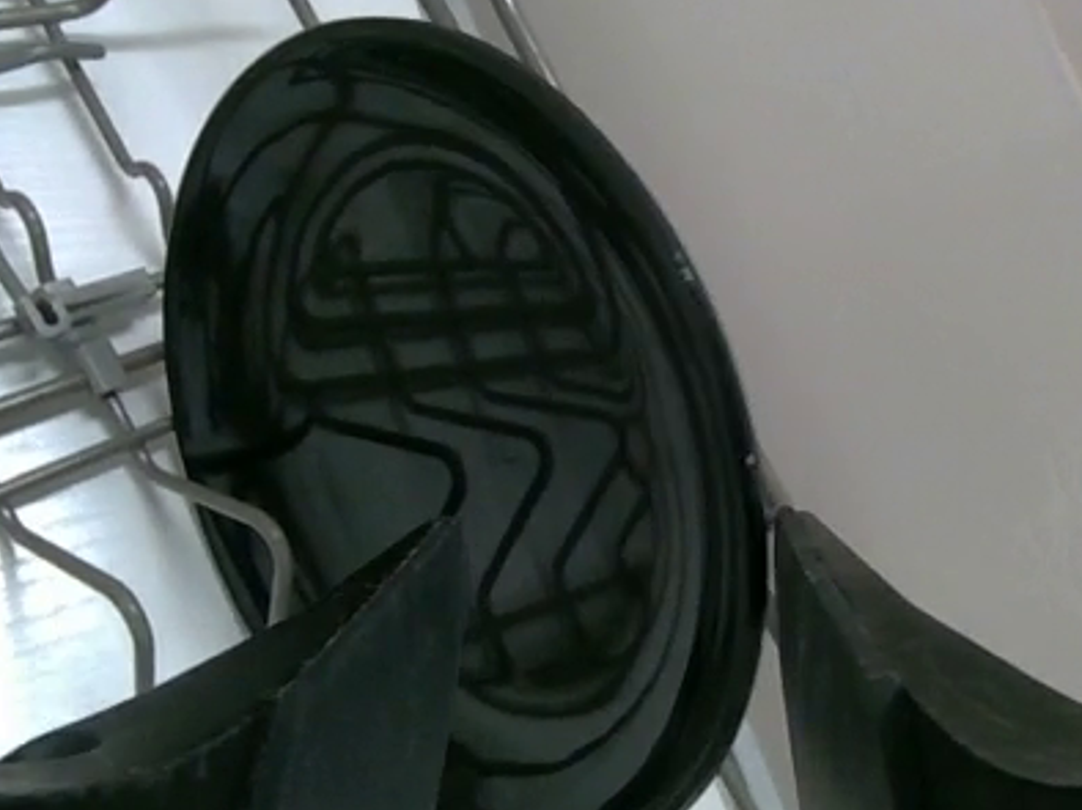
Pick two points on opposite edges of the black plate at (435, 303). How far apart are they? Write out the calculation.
Actual size ≈ 13.3 cm
Edges: (239, 80), (722, 762)
Apparent size = sqrt((722 - 239)^2 + (762 - 80)^2) = 836 px
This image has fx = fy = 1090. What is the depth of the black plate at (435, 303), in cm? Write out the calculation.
Distance = focal length * actual size / apparent size = 1090 * 13.3 / 836 = 17.3 cm
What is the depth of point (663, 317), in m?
0.14
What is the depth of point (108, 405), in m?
0.23
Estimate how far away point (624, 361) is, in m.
0.15
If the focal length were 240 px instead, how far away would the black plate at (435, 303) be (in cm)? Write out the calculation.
Distance = focal length * actual size / apparent size = 240 * 13.3 / 836 = 3.8 cm
